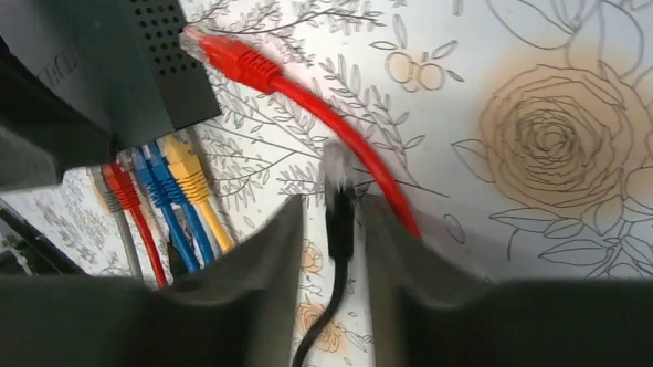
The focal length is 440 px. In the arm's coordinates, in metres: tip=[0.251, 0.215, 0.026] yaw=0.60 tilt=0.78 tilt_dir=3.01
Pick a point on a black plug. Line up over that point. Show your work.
Black plug: pixel (339, 195)
Spot straight below the gripper: (343, 199)
Gap right in the picture ≈ -0.001 m
Gap up in the picture ≈ 0.001 m
Picture right, in the arm's axes = (cos(yaw), sin(yaw)) = (cos(0.60), sin(0.60)) = (0.825, 0.565)
Picture up, in the arm's axes = (-sin(yaw), cos(yaw)) = (-0.565, 0.825)
Move = gap right · picture right + gap up · picture up = -0.001 · (0.825, 0.565) + 0.001 · (-0.565, 0.825) = (-0.001, 0.000) m
New position = tip + move = (0.251, 0.215) + (-0.001, 0.000) = (0.250, 0.215) m
Distance to move = √((-0.001)² + 0.000²) = 0.001 m
Lined up before the move (within 0.02 m)? 0.001 < 0.02, so yes
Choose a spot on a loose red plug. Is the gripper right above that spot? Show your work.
Loose red plug: pixel (232, 60)
Spot straight below the gripper: (343, 199)
Gap right in the picture ≈ -0.046 m
Gap up in the picture ≈ 0.044 m
Picture right, in the arm's axes = (cos(yaw), sin(yaw)) = (cos(0.60), sin(0.60)) = (0.825, 0.565)
Picture up, in the arm's axes = (-sin(yaw), cos(yaw)) = (-0.565, 0.825)
Move = gap right · picture right + gap up · picture up = -0.046 · (0.825, 0.565) + 0.044 · (-0.565, 0.825) = (-0.063, 0.010) m
New position = tip + move = (0.251, 0.215) + (-0.063, 0.010) = (0.188, 0.225) m
Distance to move = √((-0.063)² + 0.010²) = 0.064 m
Lined up (within 0.02 m)? 0.064 ≥ 0.02, so no
